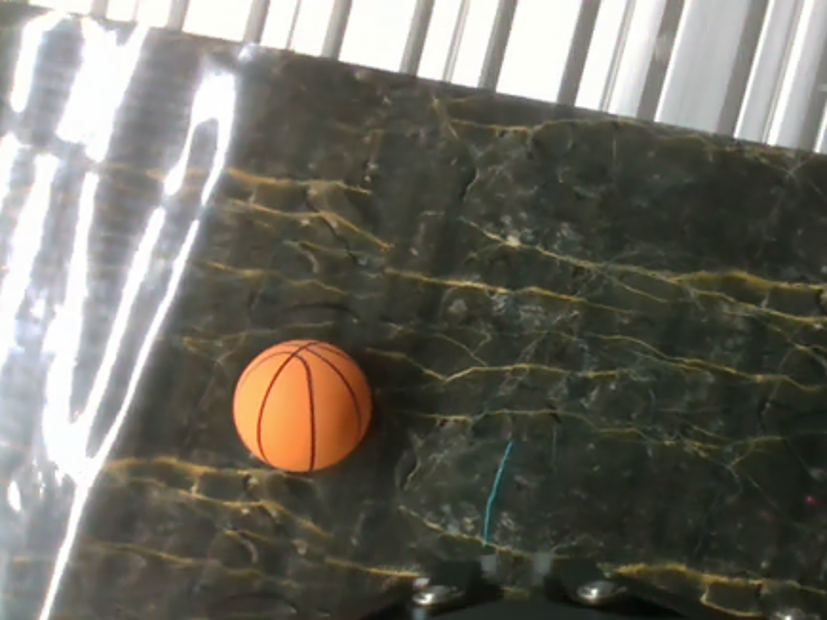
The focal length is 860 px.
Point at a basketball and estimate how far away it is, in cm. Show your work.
Position in the image: (301, 407)
Edge pixels: (254, 454), (349, 358)
Apparent span = sqrt((349 - 254)^2 + (454 - 358)^2) = 135 px
True span: about 5.8 cm
Depth = focal length * true span / apparent span = 860 * 5.8 / 135 = 36.9 cm
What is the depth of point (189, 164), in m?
0.43
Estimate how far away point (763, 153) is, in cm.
42.0
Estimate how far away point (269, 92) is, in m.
0.43
